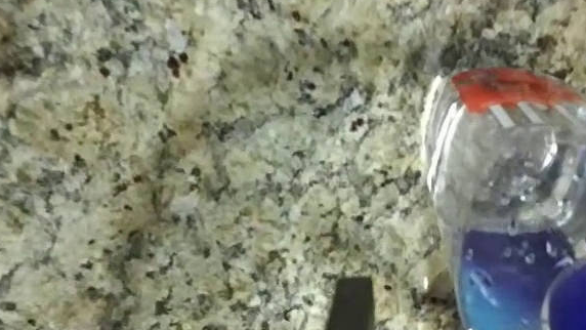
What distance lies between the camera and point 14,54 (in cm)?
32.8

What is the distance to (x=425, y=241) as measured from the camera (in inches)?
13.16

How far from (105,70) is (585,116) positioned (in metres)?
0.194

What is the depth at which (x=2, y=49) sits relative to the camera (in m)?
0.328

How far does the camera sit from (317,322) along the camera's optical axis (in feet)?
1.150

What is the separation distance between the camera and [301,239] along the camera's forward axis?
1.114 ft

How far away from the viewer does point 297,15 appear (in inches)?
12.29

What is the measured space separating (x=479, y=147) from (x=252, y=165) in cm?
12.7

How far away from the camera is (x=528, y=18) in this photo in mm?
302

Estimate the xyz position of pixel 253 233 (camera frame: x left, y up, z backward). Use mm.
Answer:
(17, -30, -341)

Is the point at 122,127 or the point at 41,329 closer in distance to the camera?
the point at 122,127

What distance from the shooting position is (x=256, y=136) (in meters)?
0.328

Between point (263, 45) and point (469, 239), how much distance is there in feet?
0.441

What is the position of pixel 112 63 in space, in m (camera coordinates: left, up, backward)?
(0.070, 0.040, -0.325)

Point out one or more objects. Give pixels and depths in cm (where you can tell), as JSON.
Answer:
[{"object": "red-orange label", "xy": [505, 87], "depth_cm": 25.1}, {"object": "upright clear bottle", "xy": [545, 170]}]

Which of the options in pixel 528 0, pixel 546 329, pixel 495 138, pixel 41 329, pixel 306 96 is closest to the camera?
pixel 546 329

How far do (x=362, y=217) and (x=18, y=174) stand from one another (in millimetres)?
143

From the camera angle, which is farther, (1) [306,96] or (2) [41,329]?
(2) [41,329]
